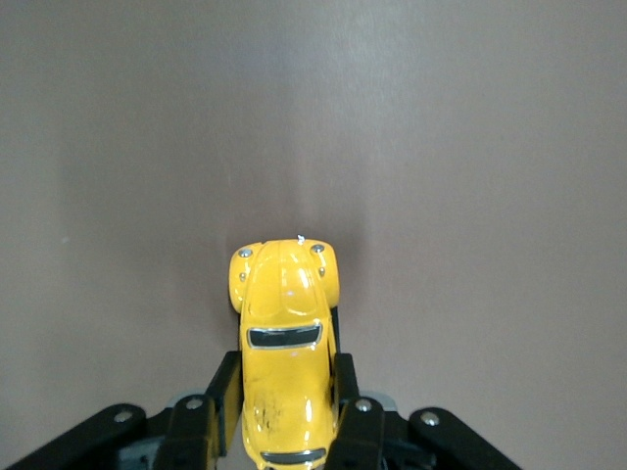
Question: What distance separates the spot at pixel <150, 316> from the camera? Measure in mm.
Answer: 177

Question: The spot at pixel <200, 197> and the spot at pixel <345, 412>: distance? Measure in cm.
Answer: 11.5

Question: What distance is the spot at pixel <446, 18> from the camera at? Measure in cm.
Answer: 18.2

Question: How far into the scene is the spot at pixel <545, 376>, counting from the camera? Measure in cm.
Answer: 18.6

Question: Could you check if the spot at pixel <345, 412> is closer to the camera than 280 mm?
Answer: yep

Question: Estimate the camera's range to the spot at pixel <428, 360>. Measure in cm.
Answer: 18.4

